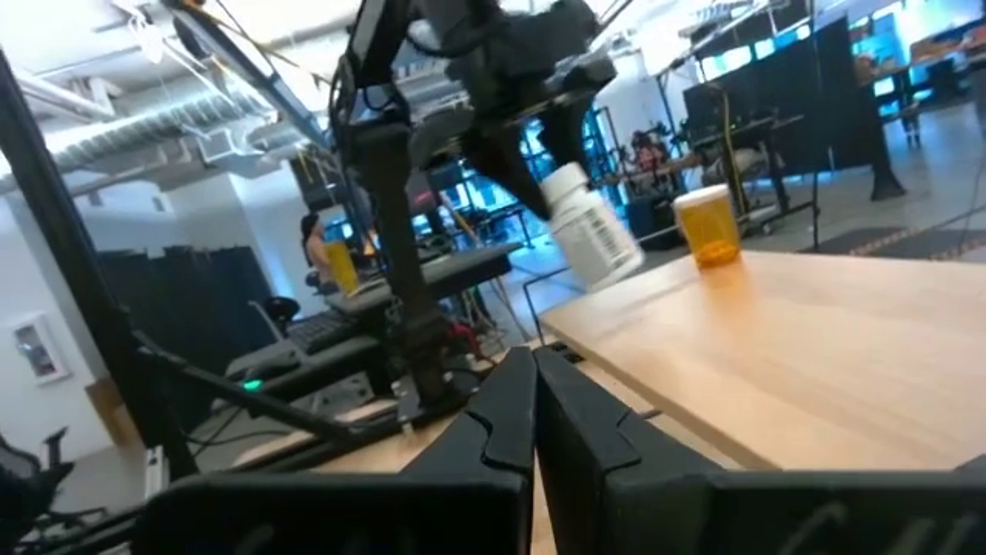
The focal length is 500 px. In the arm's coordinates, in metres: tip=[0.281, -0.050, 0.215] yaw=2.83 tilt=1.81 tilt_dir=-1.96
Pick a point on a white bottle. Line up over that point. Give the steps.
White bottle: pixel (604, 255)
Spot straight below the gripper: below the image
Gap right in the image ≈ 0.073 m
Gap up in the image ≈ 0.267 m
Image right, in the arm's axes = (cos(yaw), sin(yaw)) = (cos(2.83), sin(2.83)) = (-0.952, 0.307)
Image up, in the arm's axes = (-sin(yaw), cos(yaw)) = (-0.307, -0.952)
Move = gap right * image right + gap up * image up = 0.073 * (-0.952, 0.307) + 0.267 * (-0.307, -0.952) = (-0.151, -0.232) m
Goal = tip + move = (0.281, -0.050) + (-0.151, -0.232) = (0.130, -0.282) m
Distance to move = sqrt((-0.151)^2 + (-0.232)^2) = 0.277 m
Lined up before the move (within 0.02 m)? 0.277 >= 0.02, so no
